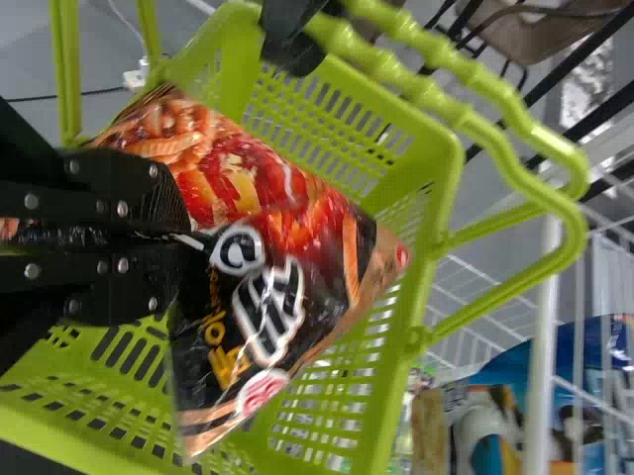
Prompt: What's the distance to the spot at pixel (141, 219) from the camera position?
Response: 135 millimeters

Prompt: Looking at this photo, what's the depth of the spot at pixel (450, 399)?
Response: 443 millimeters

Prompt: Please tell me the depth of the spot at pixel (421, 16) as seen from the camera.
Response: 2168 millimeters

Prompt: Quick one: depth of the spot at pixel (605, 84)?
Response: 2678 millimeters

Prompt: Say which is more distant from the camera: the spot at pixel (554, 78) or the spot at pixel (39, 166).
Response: the spot at pixel (554, 78)

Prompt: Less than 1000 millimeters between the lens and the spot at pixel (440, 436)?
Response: yep

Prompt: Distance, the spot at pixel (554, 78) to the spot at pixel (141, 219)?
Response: 1284 millimeters

